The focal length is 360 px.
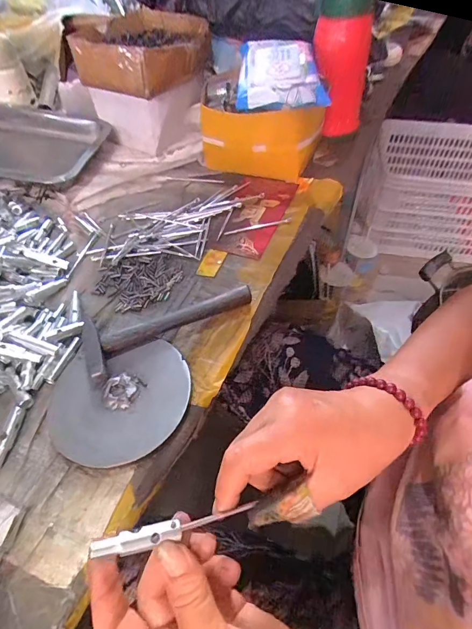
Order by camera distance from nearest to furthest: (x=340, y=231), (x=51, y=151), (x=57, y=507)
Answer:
1. (x=57, y=507)
2. (x=51, y=151)
3. (x=340, y=231)

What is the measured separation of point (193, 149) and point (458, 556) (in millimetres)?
568

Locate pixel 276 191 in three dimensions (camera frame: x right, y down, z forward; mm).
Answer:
(59, -179, 525)

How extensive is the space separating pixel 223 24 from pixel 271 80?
189 mm

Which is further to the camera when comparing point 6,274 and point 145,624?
point 6,274

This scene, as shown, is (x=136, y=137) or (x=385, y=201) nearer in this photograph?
(x=136, y=137)

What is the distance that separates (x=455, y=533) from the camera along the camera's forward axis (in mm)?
244

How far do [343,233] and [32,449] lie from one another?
916 mm

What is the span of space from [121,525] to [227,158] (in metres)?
0.488

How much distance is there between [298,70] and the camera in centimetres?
46.9

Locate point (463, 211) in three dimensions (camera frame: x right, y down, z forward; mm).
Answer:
(757, -342, 1205)

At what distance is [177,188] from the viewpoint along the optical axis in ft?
1.790

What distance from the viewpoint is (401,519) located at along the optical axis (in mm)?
313

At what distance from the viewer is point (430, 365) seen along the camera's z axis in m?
0.305

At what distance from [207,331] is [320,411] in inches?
6.40

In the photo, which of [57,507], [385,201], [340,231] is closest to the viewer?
[57,507]

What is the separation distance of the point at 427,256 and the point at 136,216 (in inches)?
47.60

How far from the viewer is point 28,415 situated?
33.2 cm

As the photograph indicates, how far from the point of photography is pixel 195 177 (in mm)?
560

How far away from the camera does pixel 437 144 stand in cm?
151.3

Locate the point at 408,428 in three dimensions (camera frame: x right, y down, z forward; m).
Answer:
(0.124, 0.082, 0.260)

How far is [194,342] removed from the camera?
36.9 cm

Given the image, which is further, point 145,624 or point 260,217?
point 260,217
